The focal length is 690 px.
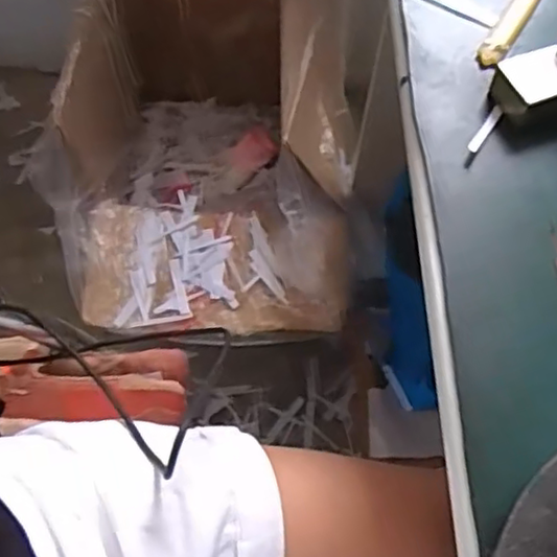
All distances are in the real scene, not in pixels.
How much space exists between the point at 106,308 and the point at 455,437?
0.600 metres

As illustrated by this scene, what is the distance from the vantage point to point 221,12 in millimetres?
1022

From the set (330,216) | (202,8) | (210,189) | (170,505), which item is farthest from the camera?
(210,189)

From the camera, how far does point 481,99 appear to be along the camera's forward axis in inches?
17.37

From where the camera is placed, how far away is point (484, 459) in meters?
0.346

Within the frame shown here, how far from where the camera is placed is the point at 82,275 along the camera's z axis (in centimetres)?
87.5

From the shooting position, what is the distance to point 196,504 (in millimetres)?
470

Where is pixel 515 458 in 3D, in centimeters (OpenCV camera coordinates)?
(11.8, 9.0, 34.5)

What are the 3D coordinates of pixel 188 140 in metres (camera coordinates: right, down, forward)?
(-0.155, -0.238, 1.191)

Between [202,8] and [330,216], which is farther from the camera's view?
[202,8]

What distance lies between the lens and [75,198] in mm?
842

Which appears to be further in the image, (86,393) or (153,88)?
(153,88)

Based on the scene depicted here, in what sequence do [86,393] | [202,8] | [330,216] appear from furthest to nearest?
[202,8], [330,216], [86,393]

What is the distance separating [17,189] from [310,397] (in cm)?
63.3

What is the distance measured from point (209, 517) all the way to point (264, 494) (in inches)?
1.71

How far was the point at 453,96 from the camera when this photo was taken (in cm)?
44.1

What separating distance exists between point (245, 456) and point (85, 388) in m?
0.159

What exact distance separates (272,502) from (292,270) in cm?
38.1

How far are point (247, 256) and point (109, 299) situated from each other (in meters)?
0.182

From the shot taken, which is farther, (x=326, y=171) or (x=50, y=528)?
(x=326, y=171)

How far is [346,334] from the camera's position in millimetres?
1139

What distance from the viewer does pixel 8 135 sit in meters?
1.284

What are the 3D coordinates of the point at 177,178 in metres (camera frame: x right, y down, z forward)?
(-0.165, -0.164, 1.130)
